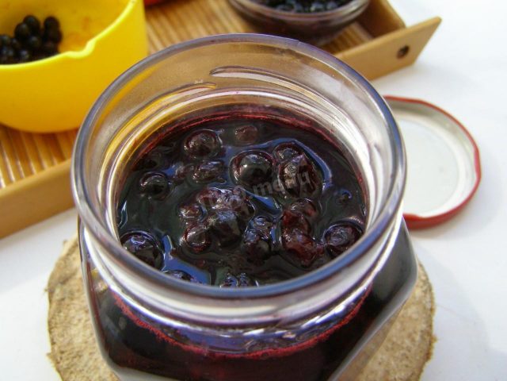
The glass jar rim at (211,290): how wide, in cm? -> 6.9 cm
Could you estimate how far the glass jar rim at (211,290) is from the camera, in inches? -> 7.1 in
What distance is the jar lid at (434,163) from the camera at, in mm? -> 312 mm
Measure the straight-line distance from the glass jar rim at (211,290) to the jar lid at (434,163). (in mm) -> 152 mm
